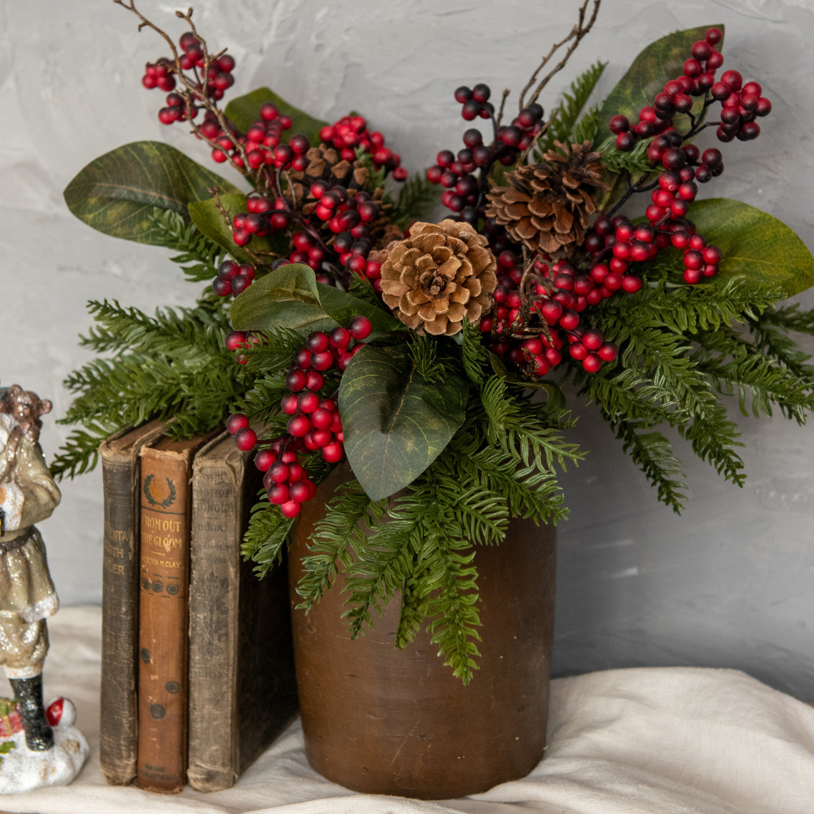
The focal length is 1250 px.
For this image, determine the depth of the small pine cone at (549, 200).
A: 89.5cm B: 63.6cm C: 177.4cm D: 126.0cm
B
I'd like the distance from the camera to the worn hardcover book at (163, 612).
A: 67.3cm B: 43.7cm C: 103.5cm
A
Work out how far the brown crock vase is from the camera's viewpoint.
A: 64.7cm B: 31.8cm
A
